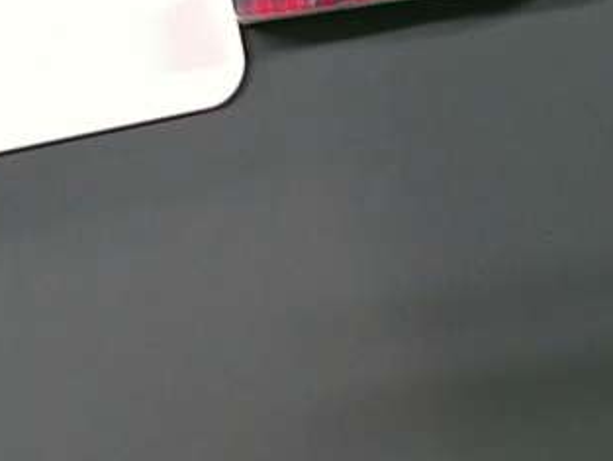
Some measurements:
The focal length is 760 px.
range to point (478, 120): 58.6 cm.
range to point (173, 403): 62.4 cm.
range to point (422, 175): 59.3 cm.
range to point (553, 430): 62.8 cm.
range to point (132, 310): 61.0 cm.
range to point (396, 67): 58.0 cm.
